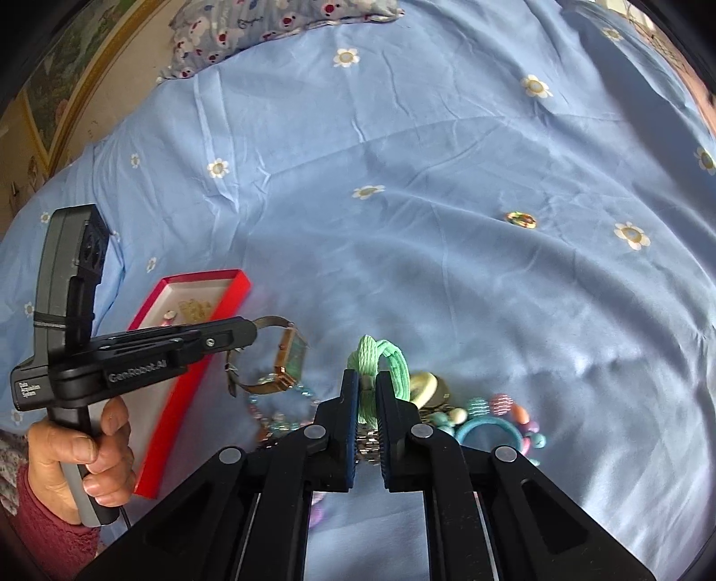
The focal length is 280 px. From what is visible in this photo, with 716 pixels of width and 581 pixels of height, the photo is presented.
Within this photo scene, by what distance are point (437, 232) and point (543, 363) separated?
15.7 centimetres

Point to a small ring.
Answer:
[520,219]

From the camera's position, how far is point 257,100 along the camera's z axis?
0.397 m

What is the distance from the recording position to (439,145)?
343 millimetres

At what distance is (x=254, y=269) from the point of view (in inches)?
13.76

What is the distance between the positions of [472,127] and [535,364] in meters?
0.353

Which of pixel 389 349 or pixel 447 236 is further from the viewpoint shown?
pixel 447 236

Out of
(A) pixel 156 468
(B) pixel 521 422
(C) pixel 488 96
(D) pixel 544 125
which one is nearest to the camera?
(B) pixel 521 422

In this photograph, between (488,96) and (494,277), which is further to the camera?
(488,96)

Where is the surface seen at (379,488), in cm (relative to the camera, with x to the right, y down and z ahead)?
(0.9, 10.5, 13.4)

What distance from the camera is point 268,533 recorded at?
0.037 metres

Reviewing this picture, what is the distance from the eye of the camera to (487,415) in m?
0.134

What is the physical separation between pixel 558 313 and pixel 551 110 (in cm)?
34.9

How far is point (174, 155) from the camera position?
1.433 feet

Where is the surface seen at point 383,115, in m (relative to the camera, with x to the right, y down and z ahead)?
(0.033, -0.313, 0.370)

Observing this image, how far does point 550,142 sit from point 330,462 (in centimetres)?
44.7

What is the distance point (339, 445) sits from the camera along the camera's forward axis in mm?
69

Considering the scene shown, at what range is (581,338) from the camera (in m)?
0.142

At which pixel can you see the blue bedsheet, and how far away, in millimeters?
[448,179], 314 millimeters
